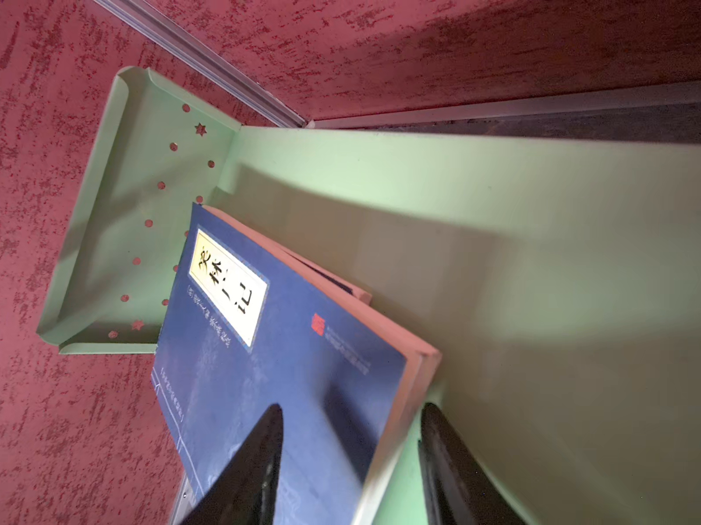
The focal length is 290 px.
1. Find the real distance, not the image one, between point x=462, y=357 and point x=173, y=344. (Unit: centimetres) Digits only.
18.9
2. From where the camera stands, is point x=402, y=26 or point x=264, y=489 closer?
point x=264, y=489
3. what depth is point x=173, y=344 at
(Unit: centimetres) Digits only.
20.1
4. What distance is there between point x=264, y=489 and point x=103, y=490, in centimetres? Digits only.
80.3
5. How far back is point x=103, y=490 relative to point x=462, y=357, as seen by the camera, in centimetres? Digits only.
49.3
